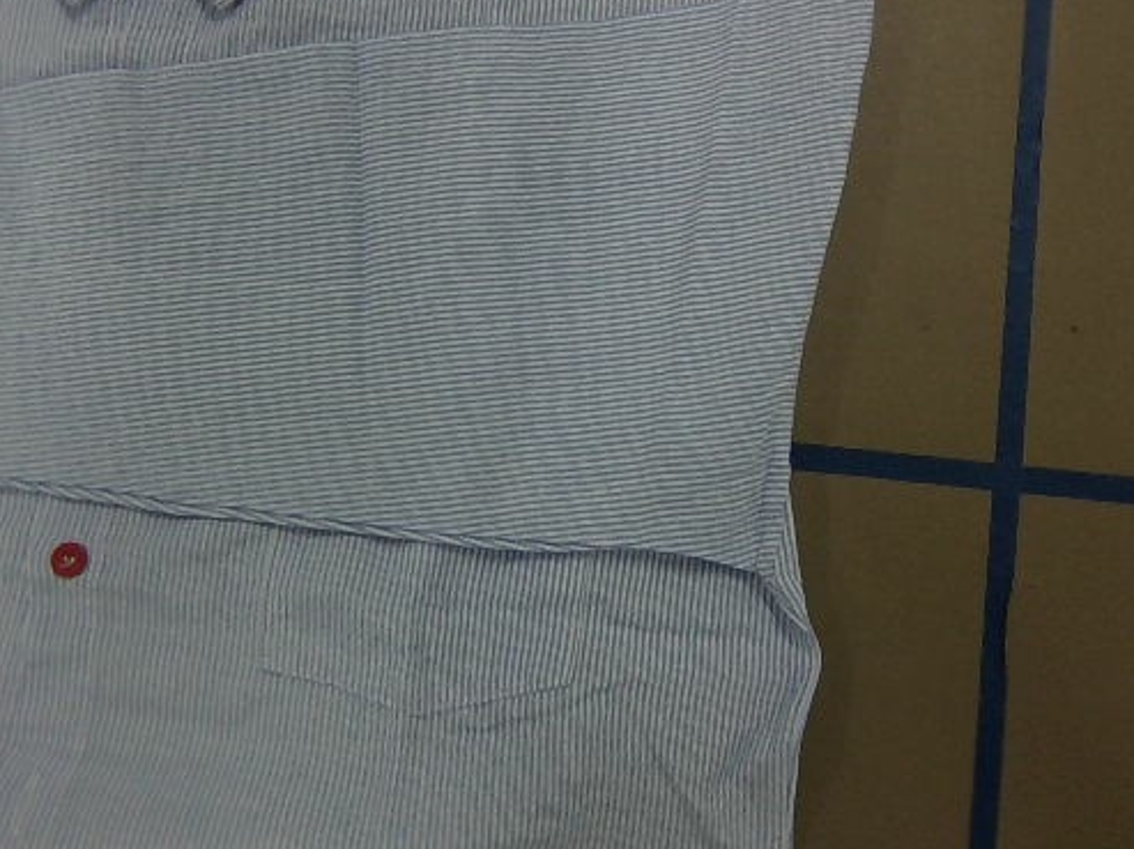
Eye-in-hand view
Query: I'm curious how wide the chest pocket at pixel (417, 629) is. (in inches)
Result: roughly 2.3 in
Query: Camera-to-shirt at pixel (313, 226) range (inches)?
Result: About 15.4 in.
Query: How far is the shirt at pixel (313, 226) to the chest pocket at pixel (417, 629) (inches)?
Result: Close to 5.9 in.
